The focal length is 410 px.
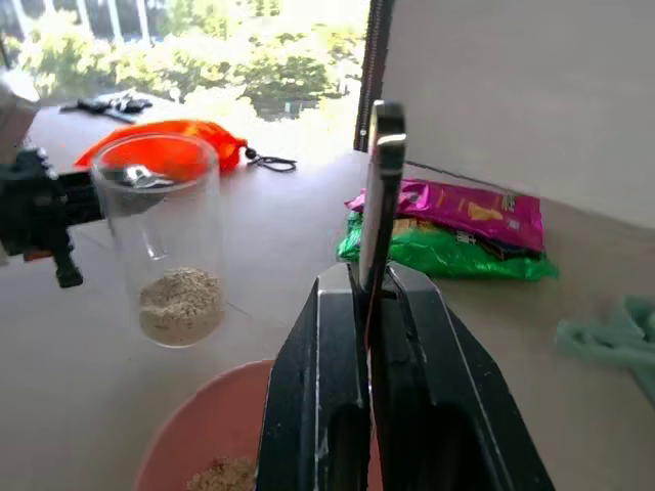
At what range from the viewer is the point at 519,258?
385mm

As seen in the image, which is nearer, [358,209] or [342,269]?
[342,269]

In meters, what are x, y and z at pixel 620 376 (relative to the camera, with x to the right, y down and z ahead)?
(0.229, 0.097, 0.315)

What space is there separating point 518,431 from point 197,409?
0.19 metres

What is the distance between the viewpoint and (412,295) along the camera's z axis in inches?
2.92

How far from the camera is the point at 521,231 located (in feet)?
1.34

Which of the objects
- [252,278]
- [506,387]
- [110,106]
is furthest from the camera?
[110,106]

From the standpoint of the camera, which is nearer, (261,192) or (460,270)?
(460,270)

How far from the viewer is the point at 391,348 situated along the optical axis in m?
0.07

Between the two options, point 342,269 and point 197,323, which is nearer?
point 342,269

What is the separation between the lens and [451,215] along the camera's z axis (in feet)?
1.37

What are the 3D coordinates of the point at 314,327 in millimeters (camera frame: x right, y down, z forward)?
(-2, 13, 68)

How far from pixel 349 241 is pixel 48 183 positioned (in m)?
0.25

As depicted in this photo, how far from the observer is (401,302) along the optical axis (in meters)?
0.07

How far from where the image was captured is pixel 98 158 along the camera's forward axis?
24.1 cm

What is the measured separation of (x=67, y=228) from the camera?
0.773 ft

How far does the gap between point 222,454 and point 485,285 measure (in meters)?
0.29

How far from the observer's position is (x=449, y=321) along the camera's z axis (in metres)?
0.07

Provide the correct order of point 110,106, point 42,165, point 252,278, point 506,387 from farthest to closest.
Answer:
point 110,106 → point 252,278 → point 42,165 → point 506,387

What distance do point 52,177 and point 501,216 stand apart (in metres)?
0.39

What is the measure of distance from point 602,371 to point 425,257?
16.5 cm

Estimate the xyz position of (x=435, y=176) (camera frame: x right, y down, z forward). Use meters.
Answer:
(0.158, -0.108, 0.586)
